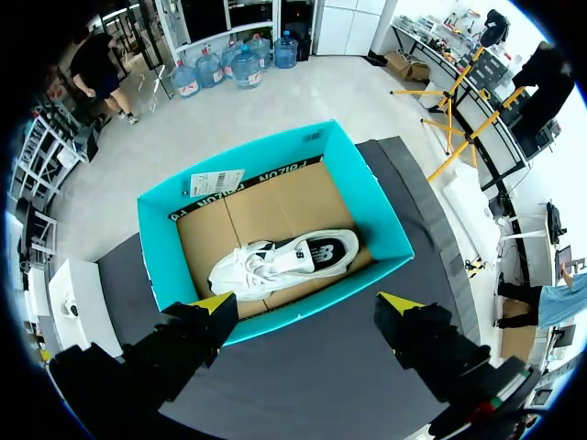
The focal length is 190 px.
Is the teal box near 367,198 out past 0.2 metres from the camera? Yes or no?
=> yes
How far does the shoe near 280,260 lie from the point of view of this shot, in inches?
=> The shoe near 280,260 sits about 12.1 inches away.
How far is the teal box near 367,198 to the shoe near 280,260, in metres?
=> Just about 0.188 metres.
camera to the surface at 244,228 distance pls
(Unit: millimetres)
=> Roughly 407 millimetres.
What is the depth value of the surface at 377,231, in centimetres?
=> Close to 34.7 centimetres.
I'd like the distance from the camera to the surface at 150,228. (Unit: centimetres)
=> Roughly 26.9 centimetres from the viewpoint.
